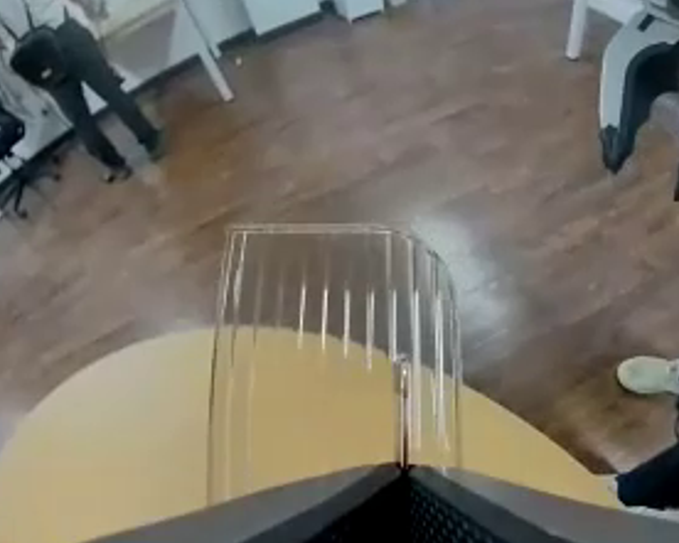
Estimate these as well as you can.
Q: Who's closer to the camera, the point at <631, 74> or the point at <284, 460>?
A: point at <631, 74>
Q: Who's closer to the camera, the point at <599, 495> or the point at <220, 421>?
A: point at <599, 495>
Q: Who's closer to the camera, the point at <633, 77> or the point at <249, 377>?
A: point at <633, 77>
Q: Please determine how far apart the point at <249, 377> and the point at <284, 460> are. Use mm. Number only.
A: 97
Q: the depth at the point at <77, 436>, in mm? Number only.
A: 399
